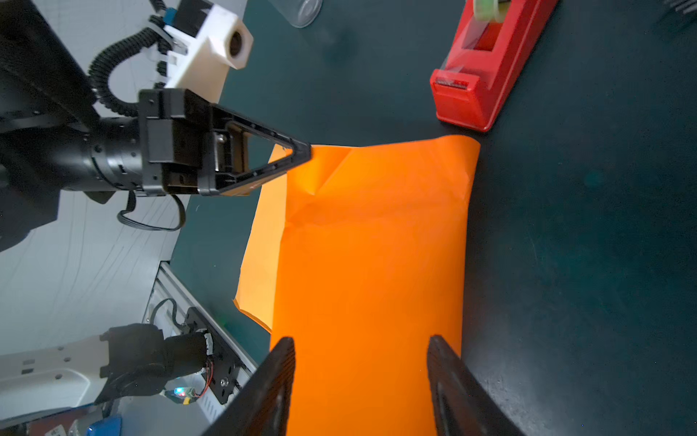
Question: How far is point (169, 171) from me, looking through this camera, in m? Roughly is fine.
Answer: about 0.18 metres

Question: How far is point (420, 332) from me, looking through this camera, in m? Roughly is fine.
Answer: about 0.21 metres

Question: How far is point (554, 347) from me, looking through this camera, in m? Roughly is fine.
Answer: about 0.20 metres

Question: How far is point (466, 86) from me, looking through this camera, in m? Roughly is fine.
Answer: about 0.21 metres

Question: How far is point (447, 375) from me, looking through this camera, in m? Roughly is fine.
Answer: about 0.07 metres

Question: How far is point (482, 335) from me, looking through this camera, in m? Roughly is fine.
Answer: about 0.23 metres

